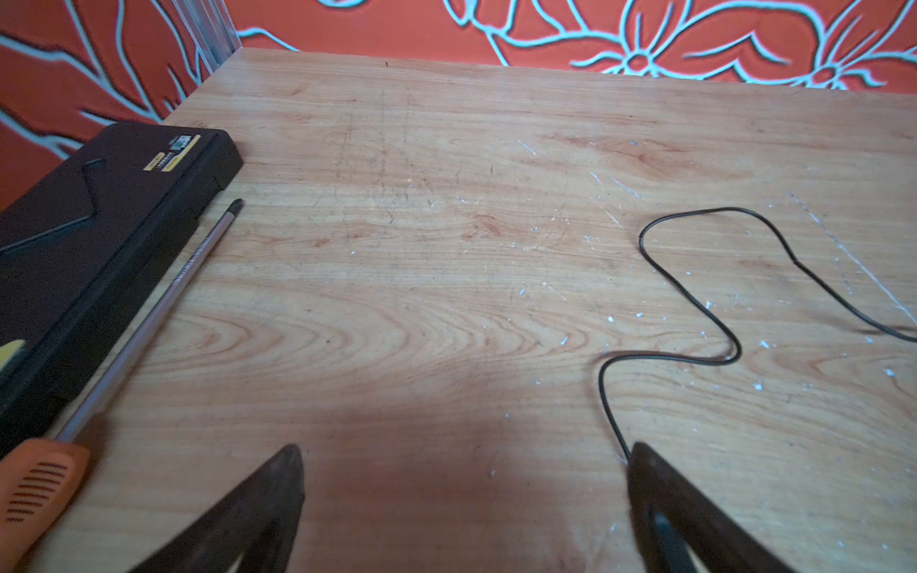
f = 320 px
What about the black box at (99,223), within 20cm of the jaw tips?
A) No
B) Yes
A)

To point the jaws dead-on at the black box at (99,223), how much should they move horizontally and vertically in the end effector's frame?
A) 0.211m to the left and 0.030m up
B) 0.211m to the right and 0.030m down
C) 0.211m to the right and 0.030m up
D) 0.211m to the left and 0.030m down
A)

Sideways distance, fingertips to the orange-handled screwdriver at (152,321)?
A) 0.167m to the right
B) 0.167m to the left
B)

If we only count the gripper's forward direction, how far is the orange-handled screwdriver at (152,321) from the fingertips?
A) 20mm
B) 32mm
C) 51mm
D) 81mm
D)

